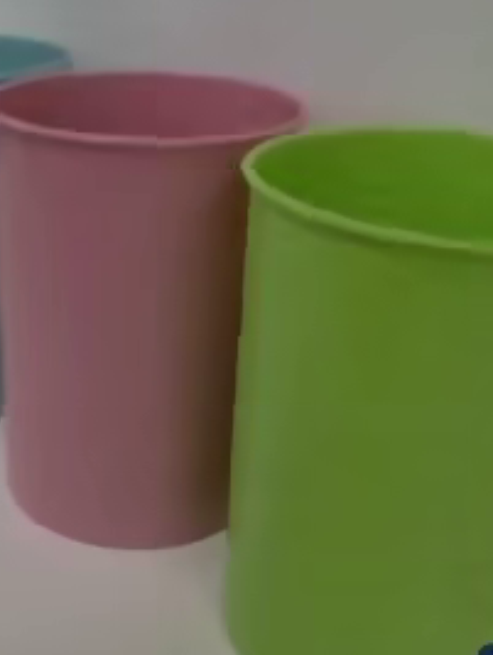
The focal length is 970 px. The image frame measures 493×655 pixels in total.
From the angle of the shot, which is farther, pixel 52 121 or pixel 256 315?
pixel 52 121

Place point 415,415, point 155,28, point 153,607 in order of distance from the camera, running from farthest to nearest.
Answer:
1. point 155,28
2. point 153,607
3. point 415,415

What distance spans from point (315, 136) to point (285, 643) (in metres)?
0.22

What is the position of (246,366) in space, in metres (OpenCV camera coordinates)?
(-0.001, 0.017, 0.408)

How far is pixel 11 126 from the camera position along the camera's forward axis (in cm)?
43.7

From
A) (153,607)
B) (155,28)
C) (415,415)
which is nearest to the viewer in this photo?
(415,415)

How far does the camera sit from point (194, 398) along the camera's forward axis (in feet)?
1.60

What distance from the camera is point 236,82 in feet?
1.78

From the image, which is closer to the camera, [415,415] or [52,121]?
[415,415]

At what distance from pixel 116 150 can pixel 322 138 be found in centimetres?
9.2

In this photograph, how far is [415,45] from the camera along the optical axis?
1.630 feet

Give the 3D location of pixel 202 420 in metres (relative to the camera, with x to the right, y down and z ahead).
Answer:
(-0.023, 0.048, 0.496)

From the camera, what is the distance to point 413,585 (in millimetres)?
384

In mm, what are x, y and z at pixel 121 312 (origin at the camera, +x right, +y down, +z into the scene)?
(-60, -7, 459)

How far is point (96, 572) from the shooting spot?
497mm

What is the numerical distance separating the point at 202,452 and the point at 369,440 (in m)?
0.16

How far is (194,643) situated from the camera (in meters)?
0.46

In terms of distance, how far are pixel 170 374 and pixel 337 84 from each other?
0.587ft

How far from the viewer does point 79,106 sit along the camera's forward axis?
0.54 metres

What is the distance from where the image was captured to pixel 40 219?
0.45 meters

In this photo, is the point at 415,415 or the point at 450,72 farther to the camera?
the point at 450,72

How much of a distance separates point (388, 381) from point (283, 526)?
8.7cm

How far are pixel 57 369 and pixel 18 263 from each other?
5.6 centimetres
